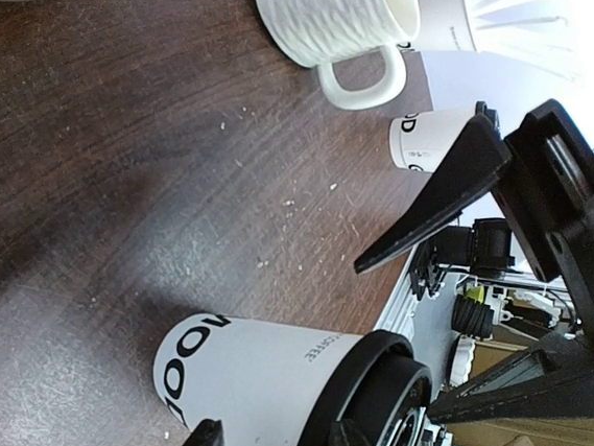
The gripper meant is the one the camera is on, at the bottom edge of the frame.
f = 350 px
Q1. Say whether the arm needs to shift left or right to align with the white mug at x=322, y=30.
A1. right

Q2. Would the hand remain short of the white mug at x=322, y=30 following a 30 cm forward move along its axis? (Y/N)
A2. N

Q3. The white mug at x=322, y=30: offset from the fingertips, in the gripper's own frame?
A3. 2.8 cm right / 13.7 cm up / 16.8 cm forward

